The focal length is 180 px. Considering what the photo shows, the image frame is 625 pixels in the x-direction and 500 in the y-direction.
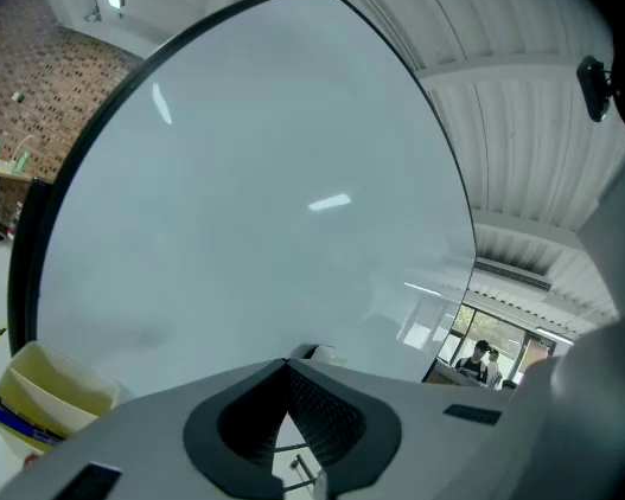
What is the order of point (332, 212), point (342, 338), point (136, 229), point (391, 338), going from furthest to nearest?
point (391, 338) → point (342, 338) → point (332, 212) → point (136, 229)

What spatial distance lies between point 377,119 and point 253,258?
0.277m

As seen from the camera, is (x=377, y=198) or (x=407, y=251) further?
(x=407, y=251)

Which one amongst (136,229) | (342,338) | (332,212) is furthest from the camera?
(342,338)

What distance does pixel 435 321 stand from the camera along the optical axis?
517 mm

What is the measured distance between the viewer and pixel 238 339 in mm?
195

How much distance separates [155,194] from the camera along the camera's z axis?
128 mm

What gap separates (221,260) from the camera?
0.562 ft

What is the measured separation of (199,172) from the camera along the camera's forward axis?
0.145 metres

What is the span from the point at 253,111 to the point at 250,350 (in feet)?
0.933

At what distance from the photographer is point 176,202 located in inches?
5.48

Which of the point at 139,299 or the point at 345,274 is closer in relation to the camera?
the point at 139,299

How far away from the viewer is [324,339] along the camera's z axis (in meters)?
0.265

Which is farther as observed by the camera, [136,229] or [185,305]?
[185,305]

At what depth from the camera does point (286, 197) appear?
195 millimetres

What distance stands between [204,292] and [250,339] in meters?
0.088

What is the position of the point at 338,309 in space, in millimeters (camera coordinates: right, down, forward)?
(41, 91, 267)

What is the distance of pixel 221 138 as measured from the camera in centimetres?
14.9

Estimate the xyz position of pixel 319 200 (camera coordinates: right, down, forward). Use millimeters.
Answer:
(9, -60, 217)

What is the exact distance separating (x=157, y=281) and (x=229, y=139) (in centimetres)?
16.2

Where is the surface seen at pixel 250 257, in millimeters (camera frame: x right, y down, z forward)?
(-67, 8, 187)

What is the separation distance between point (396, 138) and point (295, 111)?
0.610 ft

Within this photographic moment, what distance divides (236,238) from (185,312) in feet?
0.329
